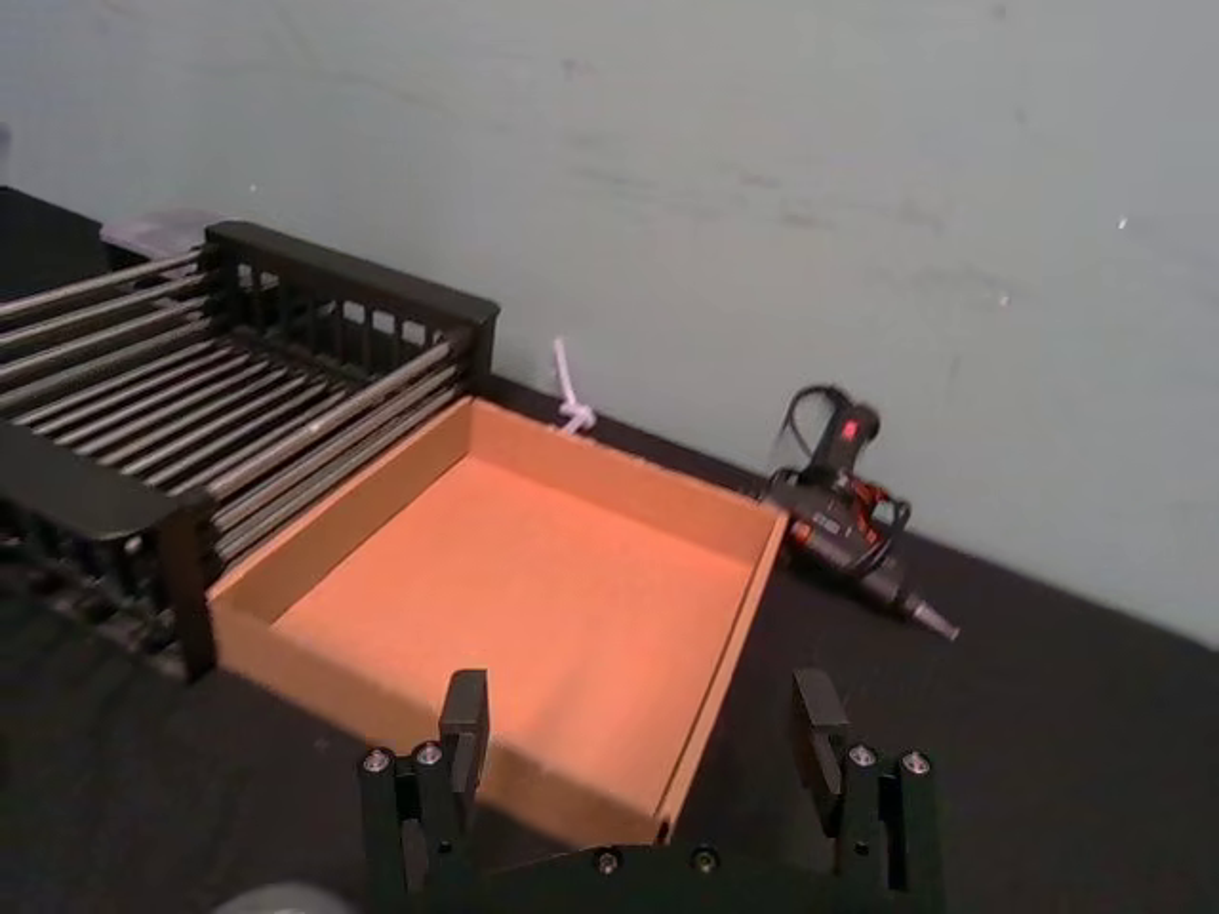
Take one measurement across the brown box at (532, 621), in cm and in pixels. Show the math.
Physical size ≈ 19.8 cm
Opposite edges: (288, 529), (722, 694)
Size in the image = sqrt((722 - 288)^2 + (694 - 529)^2) = 464 px
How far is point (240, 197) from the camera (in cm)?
60.8
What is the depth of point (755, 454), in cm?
51.5
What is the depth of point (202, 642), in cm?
29.8
